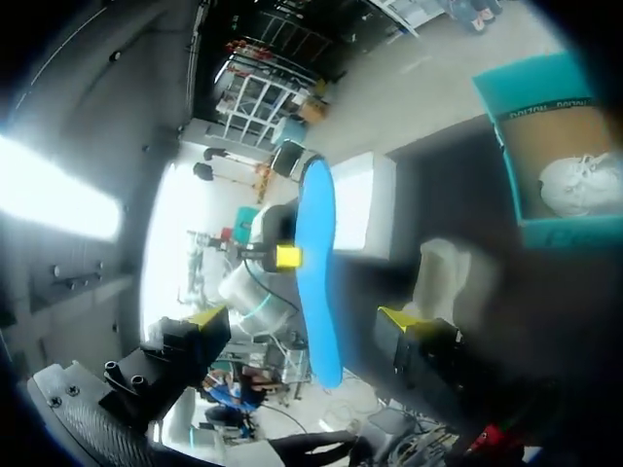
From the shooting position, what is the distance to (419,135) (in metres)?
1.31

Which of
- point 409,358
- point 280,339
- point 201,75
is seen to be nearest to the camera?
point 409,358

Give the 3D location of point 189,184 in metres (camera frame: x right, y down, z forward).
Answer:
(-2.600, -1.127, 3.994)

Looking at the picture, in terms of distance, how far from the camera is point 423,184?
456 millimetres

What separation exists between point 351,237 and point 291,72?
3.27 metres

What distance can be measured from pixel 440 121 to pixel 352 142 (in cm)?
112.3

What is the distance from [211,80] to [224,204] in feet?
9.92

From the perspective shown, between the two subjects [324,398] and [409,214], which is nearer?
[409,214]

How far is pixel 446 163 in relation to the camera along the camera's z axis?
39.6cm

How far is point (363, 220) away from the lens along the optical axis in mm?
502

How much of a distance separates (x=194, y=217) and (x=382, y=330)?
4.64 metres

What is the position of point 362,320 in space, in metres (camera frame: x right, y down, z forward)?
(0.168, 0.252, 0.549)

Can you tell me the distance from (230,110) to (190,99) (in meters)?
1.25

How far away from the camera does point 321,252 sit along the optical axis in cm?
19.4

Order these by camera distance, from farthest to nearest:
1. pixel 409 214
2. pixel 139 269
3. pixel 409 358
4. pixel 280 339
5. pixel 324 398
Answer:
1. pixel 139 269
2. pixel 280 339
3. pixel 324 398
4. pixel 409 214
5. pixel 409 358

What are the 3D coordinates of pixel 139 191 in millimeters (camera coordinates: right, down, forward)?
(-3743, -983, 3460)

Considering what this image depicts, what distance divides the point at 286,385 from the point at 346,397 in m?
1.24

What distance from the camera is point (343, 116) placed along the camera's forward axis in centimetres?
242.4

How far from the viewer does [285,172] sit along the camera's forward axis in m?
1.72

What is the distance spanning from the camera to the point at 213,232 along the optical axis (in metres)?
4.17

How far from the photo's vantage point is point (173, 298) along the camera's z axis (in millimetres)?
3688

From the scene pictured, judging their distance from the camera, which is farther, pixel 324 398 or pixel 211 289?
pixel 211 289

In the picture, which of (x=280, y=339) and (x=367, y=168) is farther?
(x=280, y=339)
